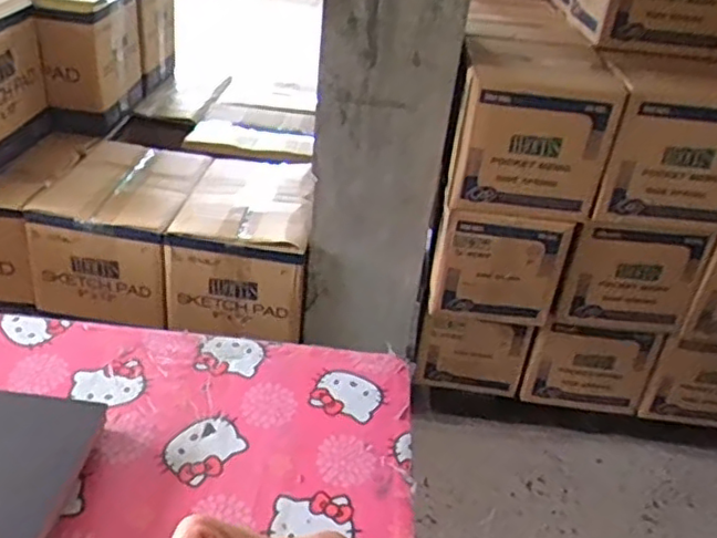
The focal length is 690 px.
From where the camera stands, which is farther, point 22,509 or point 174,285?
point 174,285

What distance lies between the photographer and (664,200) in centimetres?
153.0

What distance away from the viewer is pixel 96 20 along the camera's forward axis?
6.142ft

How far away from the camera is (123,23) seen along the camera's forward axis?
6.585ft

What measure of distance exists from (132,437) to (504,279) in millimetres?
1049

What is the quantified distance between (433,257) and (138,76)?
1173 mm

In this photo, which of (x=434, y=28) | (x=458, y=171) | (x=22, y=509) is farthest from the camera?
(x=458, y=171)

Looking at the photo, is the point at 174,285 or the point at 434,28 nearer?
the point at 434,28

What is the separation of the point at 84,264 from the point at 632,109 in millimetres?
1301

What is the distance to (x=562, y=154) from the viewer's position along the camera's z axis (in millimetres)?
1402

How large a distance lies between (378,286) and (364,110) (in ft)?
1.501

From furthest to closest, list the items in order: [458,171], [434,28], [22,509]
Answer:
[458,171], [434,28], [22,509]

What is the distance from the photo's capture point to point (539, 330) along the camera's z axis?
67.17 inches

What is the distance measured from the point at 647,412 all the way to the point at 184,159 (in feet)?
4.822

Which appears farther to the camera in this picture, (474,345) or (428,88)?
(474,345)

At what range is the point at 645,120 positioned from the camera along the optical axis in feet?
4.604

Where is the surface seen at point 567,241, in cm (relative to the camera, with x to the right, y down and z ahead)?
(46.9, -6.1, 154.9)

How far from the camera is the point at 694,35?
5.084ft

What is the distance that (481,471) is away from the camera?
1.794 metres

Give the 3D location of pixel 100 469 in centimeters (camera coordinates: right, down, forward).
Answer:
(-25.5, 19.8, 68.0)

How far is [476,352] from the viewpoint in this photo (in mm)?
1783

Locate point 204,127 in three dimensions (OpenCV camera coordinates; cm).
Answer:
(-47.0, -43.0, 209.8)

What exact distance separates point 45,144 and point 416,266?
1092 millimetres
